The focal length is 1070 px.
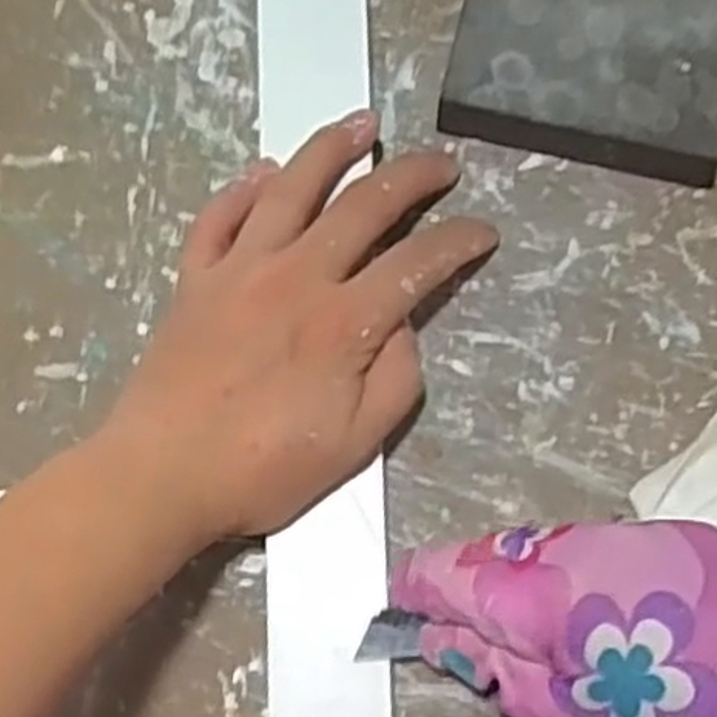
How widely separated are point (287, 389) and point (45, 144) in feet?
0.496

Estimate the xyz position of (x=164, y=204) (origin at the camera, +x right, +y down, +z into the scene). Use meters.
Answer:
(-0.072, -0.057, 0.400)

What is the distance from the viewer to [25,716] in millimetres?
250

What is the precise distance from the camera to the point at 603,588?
286mm

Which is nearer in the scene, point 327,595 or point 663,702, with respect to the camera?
point 663,702

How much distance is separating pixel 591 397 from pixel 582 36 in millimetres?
126

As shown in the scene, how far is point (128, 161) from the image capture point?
1.325ft

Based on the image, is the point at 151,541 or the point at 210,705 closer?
the point at 151,541

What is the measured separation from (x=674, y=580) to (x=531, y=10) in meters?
0.208

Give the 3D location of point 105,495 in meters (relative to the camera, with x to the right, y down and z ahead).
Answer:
(-0.072, 0.039, 0.300)

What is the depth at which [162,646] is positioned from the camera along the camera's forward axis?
359 millimetres

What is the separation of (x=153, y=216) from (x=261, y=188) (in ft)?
0.174

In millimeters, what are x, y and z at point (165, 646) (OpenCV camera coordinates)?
(-66, 99, 359)

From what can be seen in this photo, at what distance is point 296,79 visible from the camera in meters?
0.393

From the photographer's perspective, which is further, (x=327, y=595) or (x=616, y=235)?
(x=616, y=235)

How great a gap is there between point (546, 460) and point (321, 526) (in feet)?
0.273

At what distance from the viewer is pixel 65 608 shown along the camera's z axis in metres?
0.271

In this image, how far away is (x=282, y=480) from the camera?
1.083 feet

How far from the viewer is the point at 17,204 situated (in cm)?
40.0

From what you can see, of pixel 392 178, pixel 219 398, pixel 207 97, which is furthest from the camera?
pixel 207 97

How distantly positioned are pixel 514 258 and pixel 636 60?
0.257 feet

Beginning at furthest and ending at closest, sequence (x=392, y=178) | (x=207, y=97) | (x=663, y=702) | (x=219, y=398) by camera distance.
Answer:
(x=207, y=97) → (x=392, y=178) → (x=219, y=398) → (x=663, y=702)

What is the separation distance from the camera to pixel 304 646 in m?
0.345
